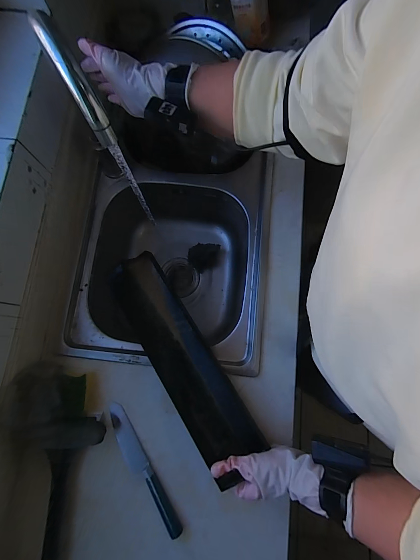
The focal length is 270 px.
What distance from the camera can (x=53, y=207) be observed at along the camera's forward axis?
1.732ft

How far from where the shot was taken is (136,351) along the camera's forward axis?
522 millimetres

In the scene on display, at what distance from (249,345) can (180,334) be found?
13.5cm

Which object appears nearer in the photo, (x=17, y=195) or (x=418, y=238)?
(x=418, y=238)

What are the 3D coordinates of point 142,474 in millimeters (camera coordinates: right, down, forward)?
(-118, 338, 470)

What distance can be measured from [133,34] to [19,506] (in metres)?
1.00

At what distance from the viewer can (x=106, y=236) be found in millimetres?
681

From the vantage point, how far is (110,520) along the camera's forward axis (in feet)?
1.57

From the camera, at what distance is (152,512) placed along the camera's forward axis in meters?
0.48

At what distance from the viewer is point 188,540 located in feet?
1.50

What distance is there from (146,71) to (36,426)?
590mm

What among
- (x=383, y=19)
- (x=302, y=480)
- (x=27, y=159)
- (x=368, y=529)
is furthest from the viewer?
(x=27, y=159)

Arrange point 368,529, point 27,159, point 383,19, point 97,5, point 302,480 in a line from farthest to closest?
point 97,5 > point 27,159 > point 302,480 > point 368,529 > point 383,19

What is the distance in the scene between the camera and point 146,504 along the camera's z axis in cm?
48.1

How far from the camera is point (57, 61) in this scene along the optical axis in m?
0.27

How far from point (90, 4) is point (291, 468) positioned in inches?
36.63

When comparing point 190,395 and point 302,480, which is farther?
point 190,395

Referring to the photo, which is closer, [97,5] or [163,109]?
[163,109]

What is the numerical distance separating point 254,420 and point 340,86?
18.34 inches

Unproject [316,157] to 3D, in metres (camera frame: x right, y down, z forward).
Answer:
(0.135, -0.155, 0.342)

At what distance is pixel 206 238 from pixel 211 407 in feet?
1.41

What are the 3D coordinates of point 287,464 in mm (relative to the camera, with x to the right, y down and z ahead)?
(112, 270, 395)

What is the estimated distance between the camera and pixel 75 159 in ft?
1.81
